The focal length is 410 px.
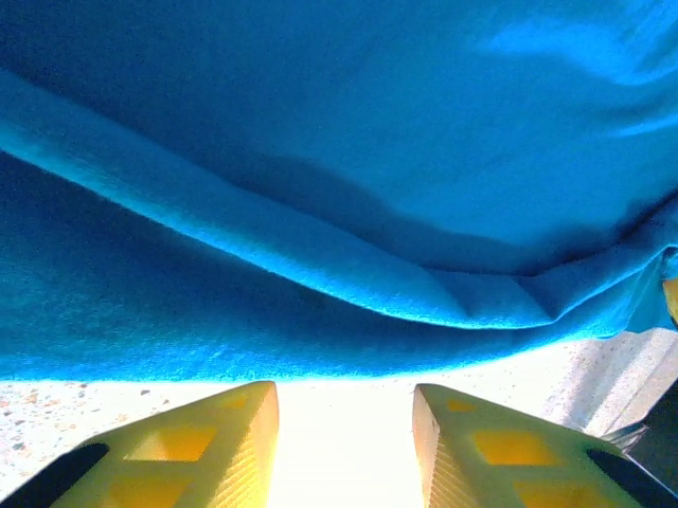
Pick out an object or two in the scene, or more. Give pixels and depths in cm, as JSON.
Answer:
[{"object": "inside-out t-shirt", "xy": [318, 159], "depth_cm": 11.8}]

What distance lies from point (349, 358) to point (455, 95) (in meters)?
0.094

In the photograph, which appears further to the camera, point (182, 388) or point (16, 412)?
point (182, 388)

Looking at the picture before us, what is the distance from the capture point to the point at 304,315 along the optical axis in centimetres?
13.6

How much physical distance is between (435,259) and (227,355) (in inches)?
3.52

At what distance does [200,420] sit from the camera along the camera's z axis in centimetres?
7.1

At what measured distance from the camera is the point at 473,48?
4.71 inches

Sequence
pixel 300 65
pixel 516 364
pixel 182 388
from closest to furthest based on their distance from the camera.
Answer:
1. pixel 300 65
2. pixel 182 388
3. pixel 516 364

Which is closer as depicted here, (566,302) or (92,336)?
(92,336)

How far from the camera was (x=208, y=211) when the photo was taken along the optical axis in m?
0.100

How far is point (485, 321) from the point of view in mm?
165

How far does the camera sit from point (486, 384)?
0.867ft

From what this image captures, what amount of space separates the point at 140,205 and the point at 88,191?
1.3 cm

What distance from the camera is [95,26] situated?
0.263 feet

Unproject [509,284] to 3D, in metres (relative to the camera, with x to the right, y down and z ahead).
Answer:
(0.075, 0.014, 0.182)

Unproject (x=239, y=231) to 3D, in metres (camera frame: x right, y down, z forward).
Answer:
(-0.025, -0.006, 0.105)

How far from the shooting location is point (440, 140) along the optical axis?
13.4 centimetres

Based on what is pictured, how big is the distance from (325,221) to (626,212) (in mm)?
183
